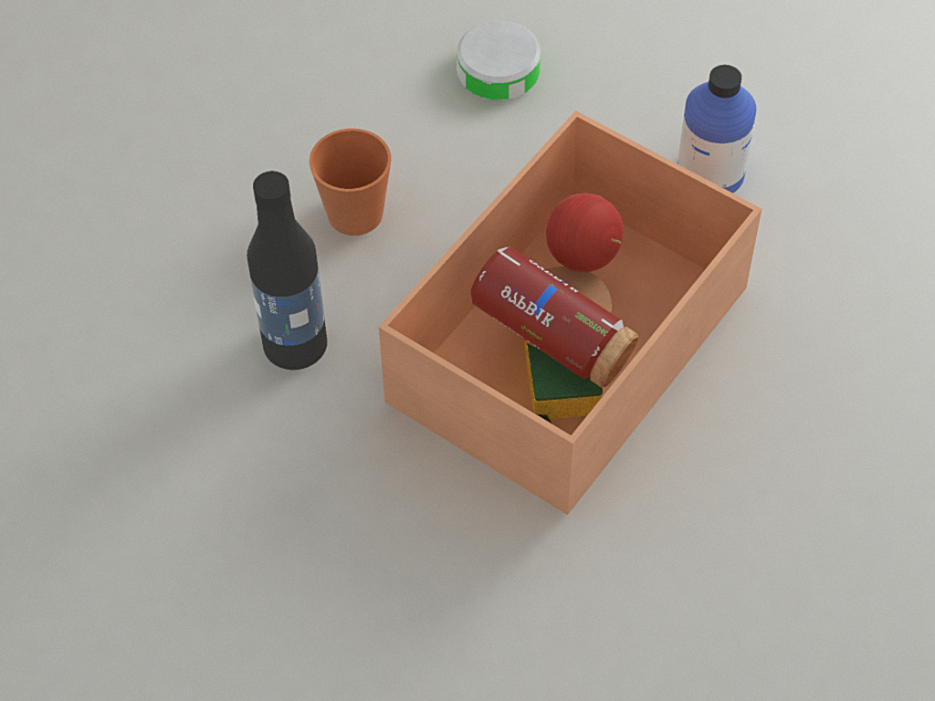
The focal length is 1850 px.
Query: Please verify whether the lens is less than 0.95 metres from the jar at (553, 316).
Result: Nope.
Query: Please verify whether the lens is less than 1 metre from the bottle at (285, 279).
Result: Nope.
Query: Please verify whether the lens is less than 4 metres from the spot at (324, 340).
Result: Yep.
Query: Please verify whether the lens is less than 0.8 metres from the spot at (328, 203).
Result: Nope.
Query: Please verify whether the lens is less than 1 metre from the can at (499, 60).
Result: Nope.
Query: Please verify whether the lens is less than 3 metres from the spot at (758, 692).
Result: Yep.
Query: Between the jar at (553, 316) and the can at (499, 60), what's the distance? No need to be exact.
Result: Roughly 0.4 metres.
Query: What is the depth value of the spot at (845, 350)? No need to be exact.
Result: Roughly 1.7 metres.
